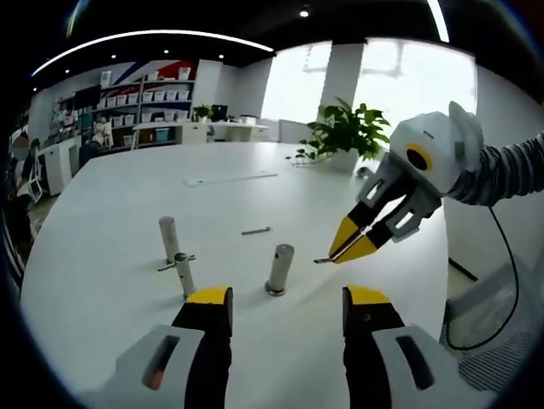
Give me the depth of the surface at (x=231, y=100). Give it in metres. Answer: ~5.014 m
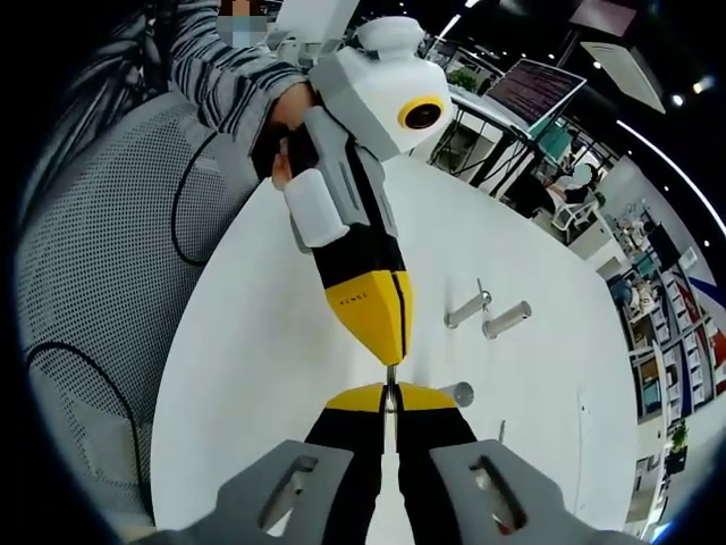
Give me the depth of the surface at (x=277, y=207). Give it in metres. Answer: ~0.261 m
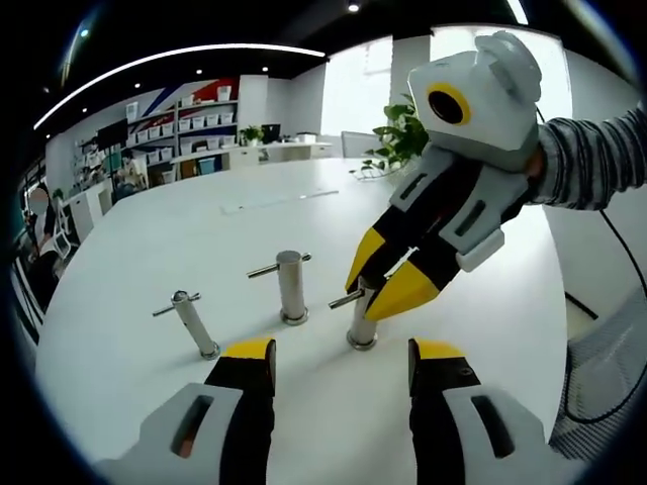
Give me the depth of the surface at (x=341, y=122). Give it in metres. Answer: ~3.614 m
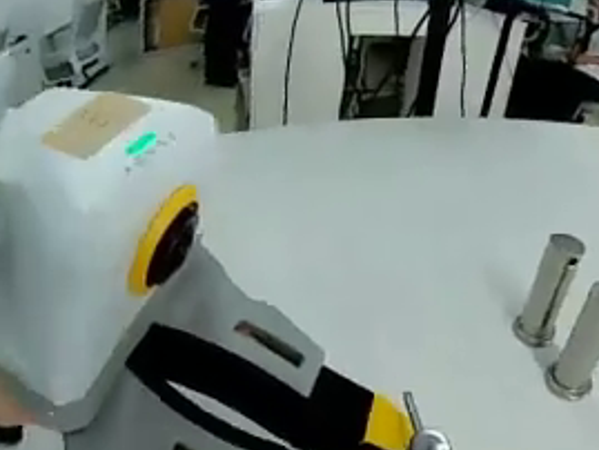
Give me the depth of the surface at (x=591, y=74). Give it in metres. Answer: ~1.923 m
